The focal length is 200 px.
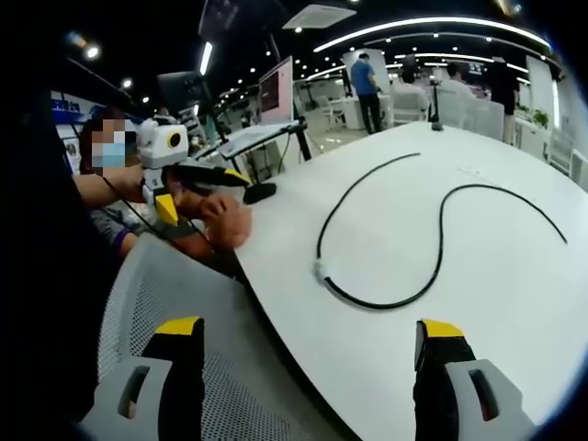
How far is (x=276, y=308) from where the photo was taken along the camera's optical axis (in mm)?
252

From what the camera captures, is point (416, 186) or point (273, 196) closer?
point (416, 186)

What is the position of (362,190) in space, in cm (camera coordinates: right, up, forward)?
(14.0, 8.7, 43.0)

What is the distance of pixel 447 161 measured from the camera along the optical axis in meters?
0.45

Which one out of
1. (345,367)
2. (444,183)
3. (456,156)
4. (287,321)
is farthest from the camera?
(456,156)

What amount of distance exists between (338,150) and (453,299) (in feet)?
2.17

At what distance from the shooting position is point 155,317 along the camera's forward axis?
152 millimetres

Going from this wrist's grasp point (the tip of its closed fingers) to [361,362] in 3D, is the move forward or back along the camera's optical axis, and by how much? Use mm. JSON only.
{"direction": "forward", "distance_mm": 40}

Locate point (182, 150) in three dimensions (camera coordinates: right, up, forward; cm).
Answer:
(-19.3, 12.6, 25.3)

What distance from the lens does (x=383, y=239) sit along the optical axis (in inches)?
11.76

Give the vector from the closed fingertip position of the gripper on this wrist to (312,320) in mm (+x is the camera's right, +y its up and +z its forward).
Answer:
(9, -54, 100)

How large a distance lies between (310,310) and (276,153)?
2.15 metres

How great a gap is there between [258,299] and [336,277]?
11.9 cm

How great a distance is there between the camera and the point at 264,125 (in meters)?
0.77

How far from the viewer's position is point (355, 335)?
0.19 metres

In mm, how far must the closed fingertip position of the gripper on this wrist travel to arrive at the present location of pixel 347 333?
108

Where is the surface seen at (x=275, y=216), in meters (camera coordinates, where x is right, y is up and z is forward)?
(-0.061, 0.027, 0.440)

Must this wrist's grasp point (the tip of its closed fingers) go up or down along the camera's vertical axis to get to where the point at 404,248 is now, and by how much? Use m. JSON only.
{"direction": "up", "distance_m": 0.031}

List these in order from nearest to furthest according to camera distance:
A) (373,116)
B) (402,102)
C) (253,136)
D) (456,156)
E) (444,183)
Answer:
1. (444,183)
2. (456,156)
3. (253,136)
4. (402,102)
5. (373,116)

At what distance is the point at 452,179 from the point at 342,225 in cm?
32.8

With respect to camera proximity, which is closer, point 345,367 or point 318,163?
point 345,367

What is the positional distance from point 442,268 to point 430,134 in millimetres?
776

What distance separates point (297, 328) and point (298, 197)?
1.070ft

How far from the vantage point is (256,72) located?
12.819ft

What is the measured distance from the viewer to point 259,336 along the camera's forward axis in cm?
24.8

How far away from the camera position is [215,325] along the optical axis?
0.21 meters

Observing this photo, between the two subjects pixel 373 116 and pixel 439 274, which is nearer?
pixel 439 274
